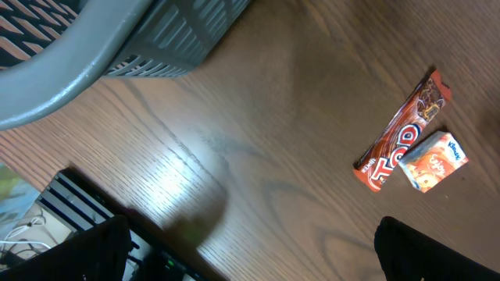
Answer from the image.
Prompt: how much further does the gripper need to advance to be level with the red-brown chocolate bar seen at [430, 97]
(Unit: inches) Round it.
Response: 10

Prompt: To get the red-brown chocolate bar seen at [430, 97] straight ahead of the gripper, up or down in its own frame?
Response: down

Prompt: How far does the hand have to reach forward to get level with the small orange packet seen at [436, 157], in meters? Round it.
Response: 0.22

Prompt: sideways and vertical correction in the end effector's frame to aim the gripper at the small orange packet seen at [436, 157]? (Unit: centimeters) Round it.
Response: 24 to the right; 9 down

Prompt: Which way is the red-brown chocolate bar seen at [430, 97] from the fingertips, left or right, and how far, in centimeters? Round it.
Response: 24 to the right

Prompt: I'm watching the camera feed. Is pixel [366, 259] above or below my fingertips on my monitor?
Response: below

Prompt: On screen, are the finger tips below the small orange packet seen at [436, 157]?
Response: yes

